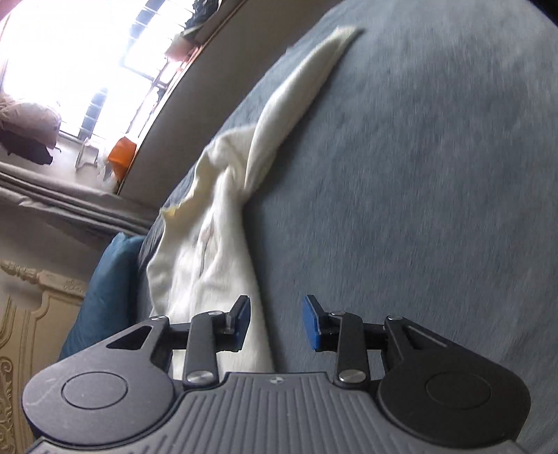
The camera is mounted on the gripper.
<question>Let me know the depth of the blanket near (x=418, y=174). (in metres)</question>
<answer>Approximately 0.210 metres</answer>
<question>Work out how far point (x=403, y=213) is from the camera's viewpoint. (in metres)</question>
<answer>Approximately 0.214 metres</answer>
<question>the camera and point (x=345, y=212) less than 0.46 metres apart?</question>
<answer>Yes</answer>
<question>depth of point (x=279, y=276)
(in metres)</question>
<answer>Approximately 0.311 metres</answer>
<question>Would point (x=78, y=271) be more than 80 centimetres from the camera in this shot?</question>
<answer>Yes</answer>
